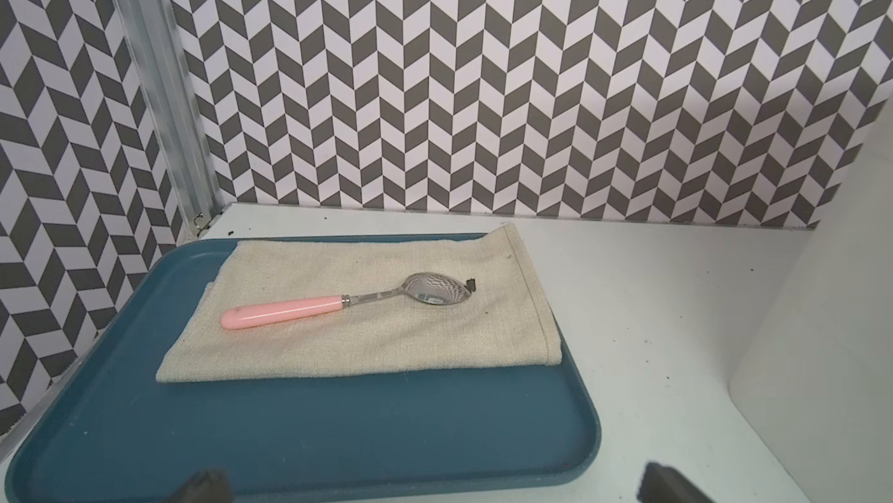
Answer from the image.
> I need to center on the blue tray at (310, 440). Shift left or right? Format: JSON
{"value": "left"}
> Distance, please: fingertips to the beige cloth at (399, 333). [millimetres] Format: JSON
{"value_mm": 201}
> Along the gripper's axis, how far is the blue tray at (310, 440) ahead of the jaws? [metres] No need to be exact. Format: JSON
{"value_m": 0.11}
